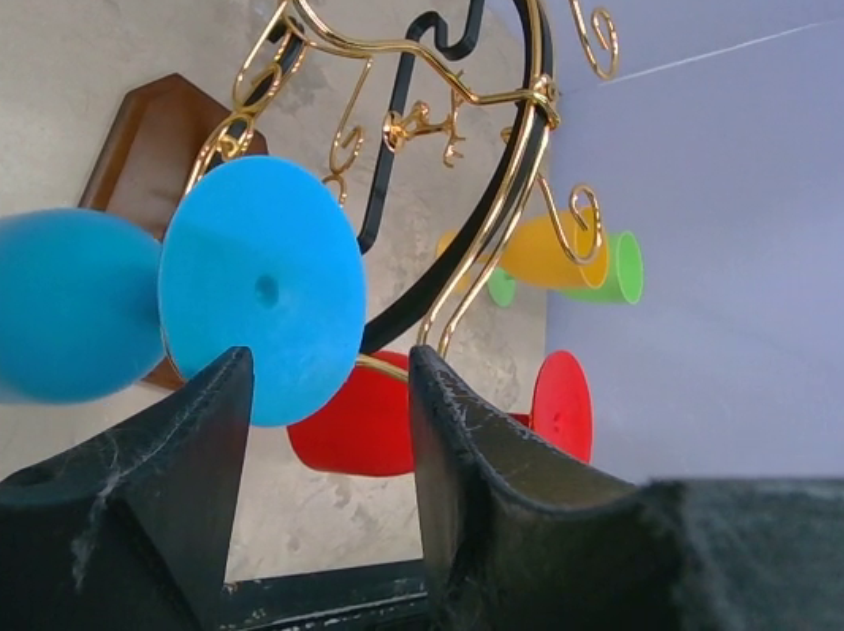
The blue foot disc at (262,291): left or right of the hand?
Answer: Left.
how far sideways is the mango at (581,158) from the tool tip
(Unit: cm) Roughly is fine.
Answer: I can't spot any mango.
